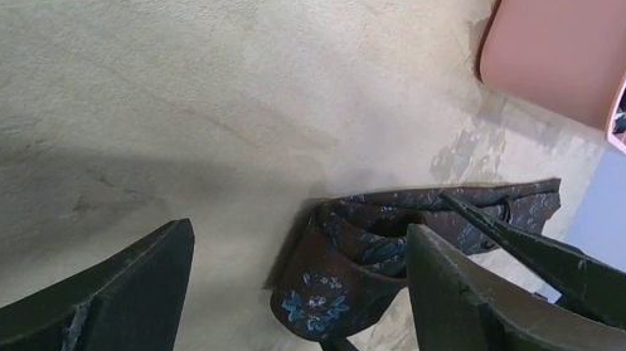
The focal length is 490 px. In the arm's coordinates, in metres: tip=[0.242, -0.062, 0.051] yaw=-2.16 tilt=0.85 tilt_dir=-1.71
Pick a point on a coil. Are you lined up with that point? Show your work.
Coil: pixel (341, 276)
Going straight down, the gripper lands at: (209, 172)
Error right in the picture ≈ 0.037 m
Error up in the picture ≈ -0.051 m
Picture right, in the arm's axes = (cos(yaw), sin(yaw)) = (cos(-2.16), sin(-2.16)) = (-0.556, -0.831)
Picture up, in the arm's axes = (-sin(yaw), cos(yaw)) = (0.831, -0.556)
Move = error right × picture right + error up × picture up = 0.037 × (-0.556, -0.831) + (-0.051) × (0.831, -0.556) = (-0.063, -0.002) m
Target = tip + move = (0.242, -0.062) + (-0.063, -0.002) = (0.179, -0.064) m
Length of the move = √((-0.063)² + (-0.002)²) = 0.063 m
Lined up (within 0.02 m)? 0.063 ≥ 0.02, so no
